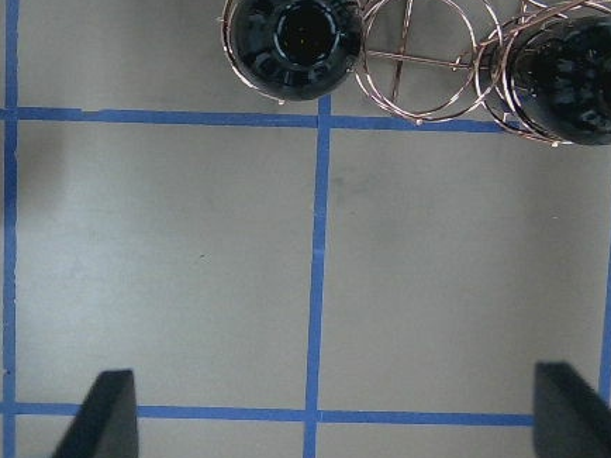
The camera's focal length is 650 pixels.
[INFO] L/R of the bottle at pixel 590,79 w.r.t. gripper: right
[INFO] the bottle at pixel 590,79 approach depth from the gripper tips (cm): 18.1
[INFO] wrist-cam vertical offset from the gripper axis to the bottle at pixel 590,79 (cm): 7.3 up
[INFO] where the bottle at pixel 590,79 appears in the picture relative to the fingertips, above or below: above
